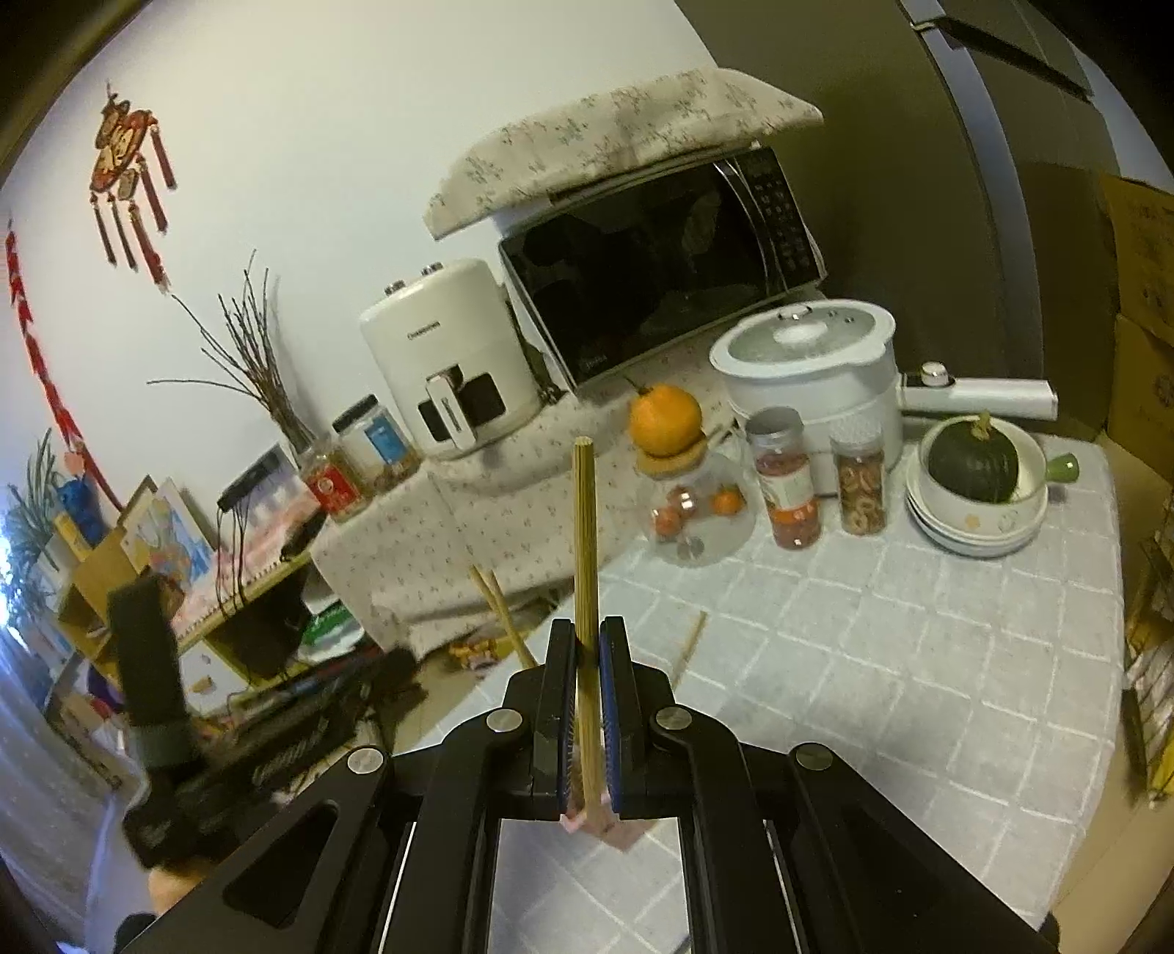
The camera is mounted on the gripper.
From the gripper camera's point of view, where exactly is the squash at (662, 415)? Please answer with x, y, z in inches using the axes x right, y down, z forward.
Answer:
(2.9, -4.0, 17.5)
